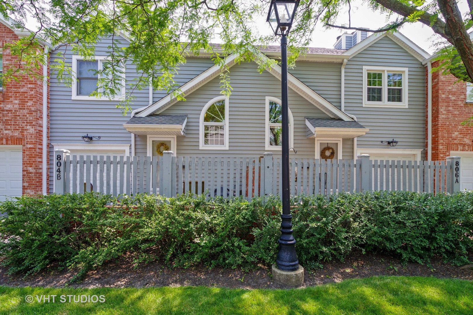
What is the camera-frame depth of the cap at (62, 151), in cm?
357.8
